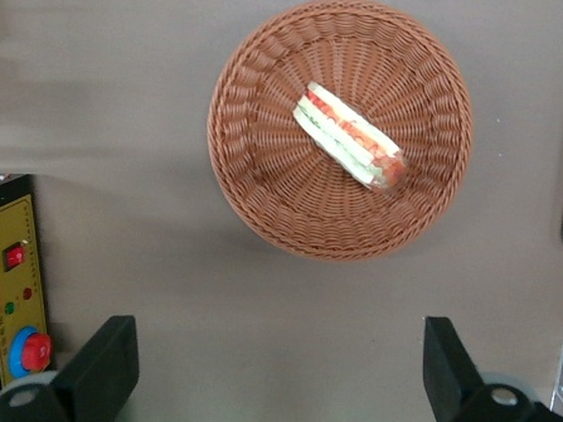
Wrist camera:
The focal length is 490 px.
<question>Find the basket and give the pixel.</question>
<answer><256, 124></answer>
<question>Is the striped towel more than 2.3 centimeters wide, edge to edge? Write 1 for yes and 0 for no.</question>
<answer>I can't answer that: there isn't a striped towel in the photo.</answer>
